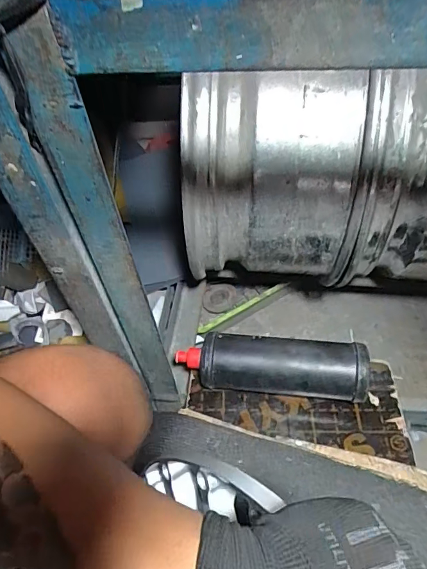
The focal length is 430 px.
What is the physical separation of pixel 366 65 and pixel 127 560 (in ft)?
0.942

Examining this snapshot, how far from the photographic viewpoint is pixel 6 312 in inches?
30.03

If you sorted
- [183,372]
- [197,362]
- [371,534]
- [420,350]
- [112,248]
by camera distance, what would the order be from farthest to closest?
[420,350] > [183,372] > [197,362] > [112,248] > [371,534]

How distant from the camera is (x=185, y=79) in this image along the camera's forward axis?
1.573 ft

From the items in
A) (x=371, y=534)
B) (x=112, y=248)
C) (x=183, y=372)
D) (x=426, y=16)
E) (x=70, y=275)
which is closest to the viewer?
(x=371, y=534)

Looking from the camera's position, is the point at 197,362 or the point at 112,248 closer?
the point at 112,248

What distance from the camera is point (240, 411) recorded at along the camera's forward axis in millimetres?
631

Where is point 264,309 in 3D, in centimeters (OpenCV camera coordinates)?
(11.1, 5.5, 93.5)

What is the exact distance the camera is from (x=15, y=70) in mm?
291

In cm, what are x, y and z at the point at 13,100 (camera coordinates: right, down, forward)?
(-14.6, -13.4, 31.1)

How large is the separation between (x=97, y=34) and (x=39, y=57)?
4.6 centimetres

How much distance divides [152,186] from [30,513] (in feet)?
2.800

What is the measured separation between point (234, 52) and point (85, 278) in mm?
289

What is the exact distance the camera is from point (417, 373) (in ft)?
2.715

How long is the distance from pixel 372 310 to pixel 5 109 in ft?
2.599

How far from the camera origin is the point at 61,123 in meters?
0.312

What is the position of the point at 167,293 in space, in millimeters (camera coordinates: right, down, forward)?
(-90, 17, 840)

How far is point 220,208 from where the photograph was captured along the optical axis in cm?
58.8

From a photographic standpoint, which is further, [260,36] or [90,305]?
[90,305]

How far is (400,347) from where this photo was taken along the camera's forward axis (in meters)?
0.861

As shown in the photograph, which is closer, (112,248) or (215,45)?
(215,45)

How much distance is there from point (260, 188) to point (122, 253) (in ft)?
0.747

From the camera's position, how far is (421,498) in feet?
1.714
